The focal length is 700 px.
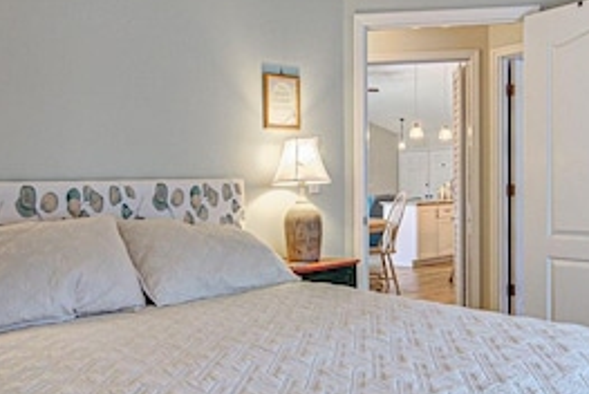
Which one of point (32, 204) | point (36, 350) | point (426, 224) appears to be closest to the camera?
point (36, 350)

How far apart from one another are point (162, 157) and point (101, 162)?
0.31 m

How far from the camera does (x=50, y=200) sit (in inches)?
114

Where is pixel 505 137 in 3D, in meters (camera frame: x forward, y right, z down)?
(5.42, 1.63, -0.43)

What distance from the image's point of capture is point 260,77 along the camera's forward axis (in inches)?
150

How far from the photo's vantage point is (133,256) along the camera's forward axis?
8.55 ft

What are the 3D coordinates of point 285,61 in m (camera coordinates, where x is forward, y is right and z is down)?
(3.93, -0.04, -0.71)

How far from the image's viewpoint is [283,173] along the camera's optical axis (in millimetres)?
3711

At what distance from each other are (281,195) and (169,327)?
1890 millimetres

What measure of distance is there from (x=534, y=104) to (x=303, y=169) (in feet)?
4.50

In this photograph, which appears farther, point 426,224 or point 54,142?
point 426,224

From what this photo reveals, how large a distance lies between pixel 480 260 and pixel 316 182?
237 cm

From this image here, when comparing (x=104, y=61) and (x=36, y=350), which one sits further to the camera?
(x=104, y=61)

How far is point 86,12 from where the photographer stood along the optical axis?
3158mm

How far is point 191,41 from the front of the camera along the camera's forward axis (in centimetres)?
353

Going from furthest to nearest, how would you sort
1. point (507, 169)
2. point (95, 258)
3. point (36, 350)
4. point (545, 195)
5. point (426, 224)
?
point (426, 224) → point (507, 169) → point (545, 195) → point (95, 258) → point (36, 350)

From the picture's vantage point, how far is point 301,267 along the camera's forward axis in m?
3.50

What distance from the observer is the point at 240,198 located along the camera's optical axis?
11.8ft

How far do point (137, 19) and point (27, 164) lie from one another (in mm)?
858

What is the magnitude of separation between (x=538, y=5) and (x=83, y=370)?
341 cm

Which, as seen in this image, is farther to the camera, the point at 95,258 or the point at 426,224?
the point at 426,224

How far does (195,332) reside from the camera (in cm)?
197

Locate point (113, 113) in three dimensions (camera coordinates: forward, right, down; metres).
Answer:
(3.21, -0.79, -0.35)
